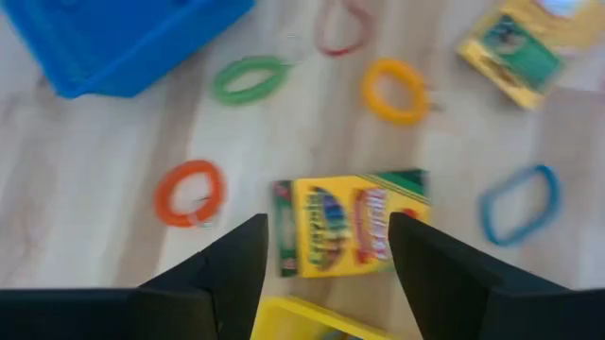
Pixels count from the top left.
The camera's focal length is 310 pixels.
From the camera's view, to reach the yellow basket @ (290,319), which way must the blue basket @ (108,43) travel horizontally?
right
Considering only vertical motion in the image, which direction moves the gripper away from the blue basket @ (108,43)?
down
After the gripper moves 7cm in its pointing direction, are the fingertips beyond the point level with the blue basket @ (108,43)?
nope
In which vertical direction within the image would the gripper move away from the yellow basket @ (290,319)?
up
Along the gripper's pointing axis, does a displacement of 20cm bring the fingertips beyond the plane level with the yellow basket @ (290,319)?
yep
